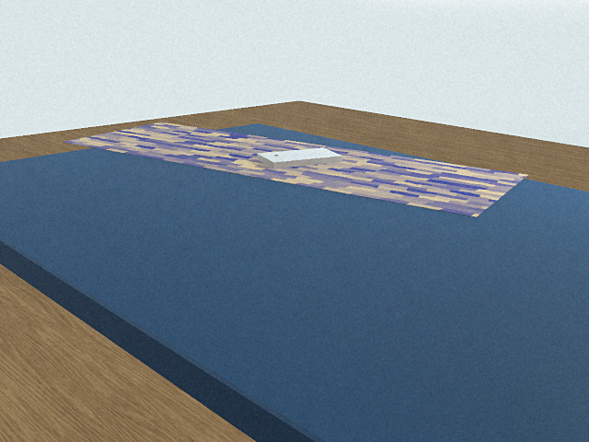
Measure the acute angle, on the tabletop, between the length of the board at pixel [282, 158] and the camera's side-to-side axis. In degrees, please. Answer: 26°
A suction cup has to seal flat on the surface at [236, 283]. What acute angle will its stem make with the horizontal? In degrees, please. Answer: 90°
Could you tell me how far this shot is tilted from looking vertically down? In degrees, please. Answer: 72°
